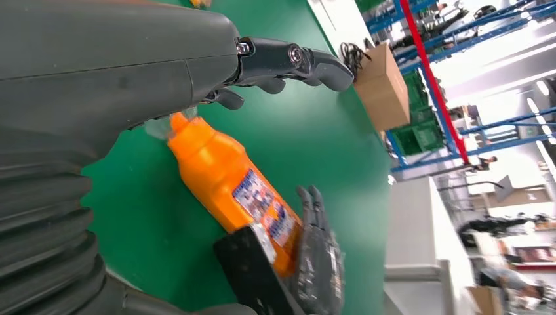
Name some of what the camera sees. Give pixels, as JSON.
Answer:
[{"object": "bottle", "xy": [222, 171]}]

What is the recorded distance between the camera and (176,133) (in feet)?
0.950
